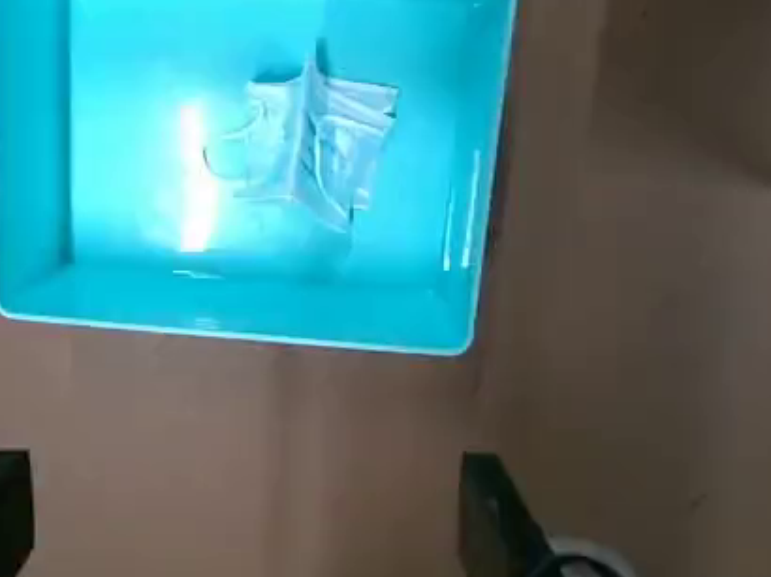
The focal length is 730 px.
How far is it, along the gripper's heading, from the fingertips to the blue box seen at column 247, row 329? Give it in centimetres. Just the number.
32.6
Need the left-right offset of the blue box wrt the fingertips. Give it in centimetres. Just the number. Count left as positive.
2.5
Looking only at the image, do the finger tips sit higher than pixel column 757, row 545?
yes
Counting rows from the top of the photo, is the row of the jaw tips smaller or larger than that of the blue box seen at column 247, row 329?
larger
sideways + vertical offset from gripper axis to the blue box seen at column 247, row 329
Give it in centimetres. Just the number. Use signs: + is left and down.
2.5, 5.9
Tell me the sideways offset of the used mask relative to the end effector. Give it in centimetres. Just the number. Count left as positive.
-1.4
